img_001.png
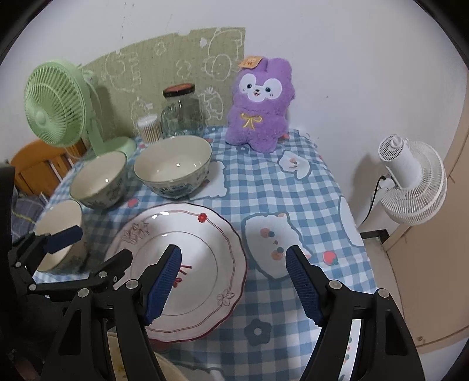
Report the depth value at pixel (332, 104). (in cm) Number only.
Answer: 39.8
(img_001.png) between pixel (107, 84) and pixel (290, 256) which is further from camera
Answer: pixel (107, 84)
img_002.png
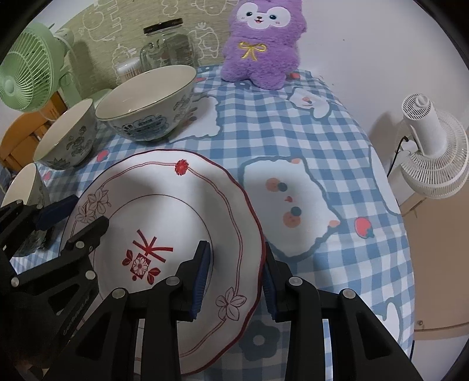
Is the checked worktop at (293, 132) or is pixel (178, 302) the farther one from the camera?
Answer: checked worktop at (293, 132)
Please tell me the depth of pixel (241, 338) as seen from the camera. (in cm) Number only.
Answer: 10.2
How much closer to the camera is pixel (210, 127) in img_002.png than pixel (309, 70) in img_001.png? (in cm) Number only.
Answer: 12.6
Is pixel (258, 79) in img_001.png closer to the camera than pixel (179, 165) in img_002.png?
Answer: No
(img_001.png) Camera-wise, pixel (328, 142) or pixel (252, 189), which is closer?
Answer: pixel (252, 189)
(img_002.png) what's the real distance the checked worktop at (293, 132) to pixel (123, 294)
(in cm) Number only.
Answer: 22.3
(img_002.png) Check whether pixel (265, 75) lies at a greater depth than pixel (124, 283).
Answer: Yes
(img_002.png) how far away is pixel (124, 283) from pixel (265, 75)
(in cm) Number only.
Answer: 33.0
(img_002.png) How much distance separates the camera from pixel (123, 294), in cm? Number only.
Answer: 6.2
